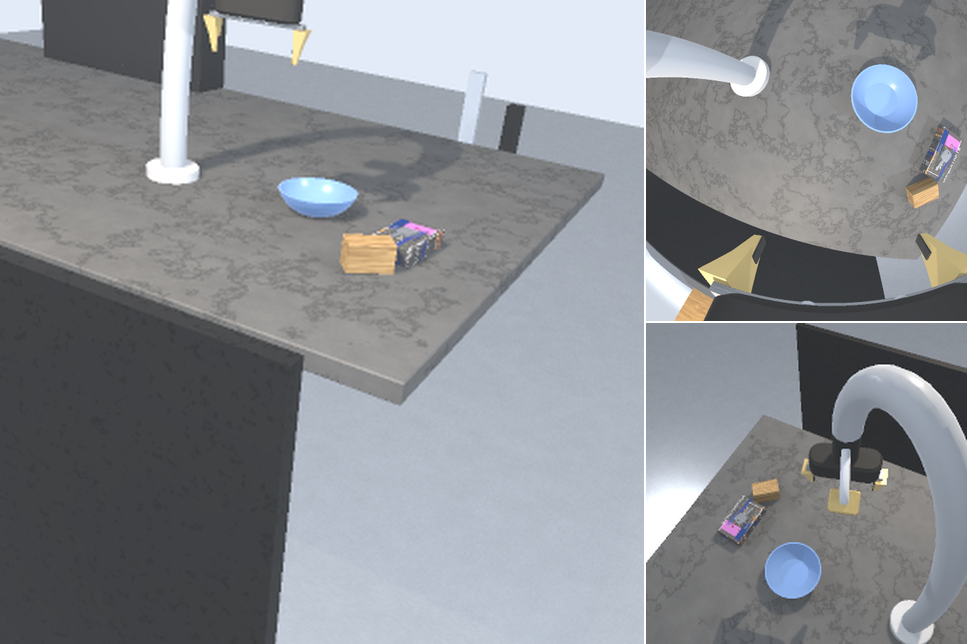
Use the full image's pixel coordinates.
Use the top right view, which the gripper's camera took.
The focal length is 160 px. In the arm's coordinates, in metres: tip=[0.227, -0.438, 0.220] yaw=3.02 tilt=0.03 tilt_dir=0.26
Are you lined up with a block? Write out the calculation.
Block: pixel (922, 192)
Where the gripper would land: (837, 152)
Offset right in the image: about 0.189 m
Offset up in the image: about -0.072 m
Image right, in the arm's axes = (cos(yaw), sin(yaw)) = (cos(3.02), sin(3.02)) = (-0.993, 0.121)
Image up, in the arm's axes = (-sin(yaw), cos(yaw)) = (-0.121, -0.993)
Move = offset right * image right + offset up * image up = 0.189 * (-0.993, 0.121) + (-0.072) * (-0.121, -0.993) = (-0.179, 0.094) m
Target = tip + move = (0.227, -0.438) + (-0.179, 0.094) = (0.048, -0.344) m
Distance to move = sqrt((-0.179)^2 + 0.094^2) = 0.202 m
Lined up (within 0.02 m)? 0.202 >= 0.02, so no
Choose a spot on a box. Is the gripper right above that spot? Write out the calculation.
Box: pixel (936, 150)
Where the gripper would land: (837, 152)
Offset right in the image: about 0.214 m
Offset up in the image: about 0.019 m
Image right, in the arm's axes = (cos(yaw), sin(yaw)) = (cos(3.02), sin(3.02)) = (-0.993, 0.121)
Image up, in the arm's axes = (-sin(yaw), cos(yaw)) = (-0.121, -0.993)
Move = offset right * image right + offset up * image up = 0.214 * (-0.993, 0.121) + 0.019 * (-0.121, -0.993) = (-0.215, 0.007) m
Target = tip + move = (0.227, -0.438) + (-0.215, 0.007) = (0.012, -0.431) m
Distance to move = sqrt((-0.215)^2 + 0.007^2) = 0.215 m
Lined up (within 0.02 m)? 0.215 >= 0.02, so no
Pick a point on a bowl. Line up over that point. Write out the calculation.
Bowl: pixel (884, 98)
Where the gripper would land: (837, 152)
Offset right in the image: about 0.091 m
Offset up in the image: about 0.115 m
Image right, in the arm's axes = (cos(yaw), sin(yaw)) = (cos(3.02), sin(3.02)) = (-0.993, 0.121)
Image up, in the arm's axes = (-sin(yaw), cos(yaw)) = (-0.121, -0.993)
Move = offset right * image right + offset up * image up = 0.091 * (-0.993, 0.121) + 0.115 * (-0.121, -0.993) = (-0.104, -0.103) m
Target = tip + move = (0.227, -0.438) + (-0.104, -0.103) = (0.123, -0.541) m
Distance to move = sqrt((-0.104)^2 + (-0.103)^2) = 0.146 m
Lined up before the move (within 0.02 m)? 0.146 >= 0.02, so no
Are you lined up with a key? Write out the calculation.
Key: pixel (943, 157)
Where the gripper would land: (837, 152)
Offset right in the image: about 0.238 m
Offset up in the image: about 0.006 m, after correcting for the viewing angle (in raw pixels, the point is below the landing spot)
Image right, in the arm's axes = (cos(yaw), sin(yaw)) = (cos(3.02), sin(3.02)) = (-0.993, 0.121)
Image up, in the arm's axes = (-sin(yaw), cos(yaw)) = (-0.121, -0.993)
Move = offset right * image right + offset up * image up = 0.238 * (-0.993, 0.121) + 0.006 * (-0.121, -0.993) = (-0.237, 0.023) m
Target = tip + move = (0.227, -0.438) + (-0.237, 0.023) = (-0.010, -0.415) m
Distance to move = sqrt((-0.237)^2 + 0.023^2) = 0.238 m
Lined up (within 0.02 m)? 0.238 >= 0.02, so no
